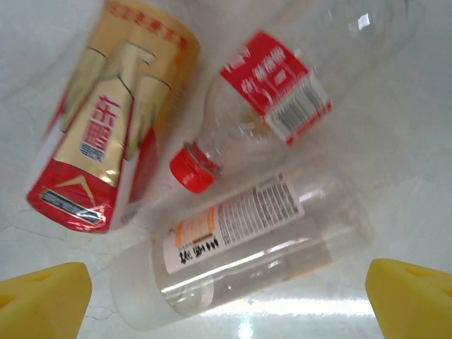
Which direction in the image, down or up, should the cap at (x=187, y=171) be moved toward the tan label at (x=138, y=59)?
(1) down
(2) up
(2)

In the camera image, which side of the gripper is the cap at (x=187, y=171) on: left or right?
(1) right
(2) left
(2)

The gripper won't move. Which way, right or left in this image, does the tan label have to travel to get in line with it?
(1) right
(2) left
(1)

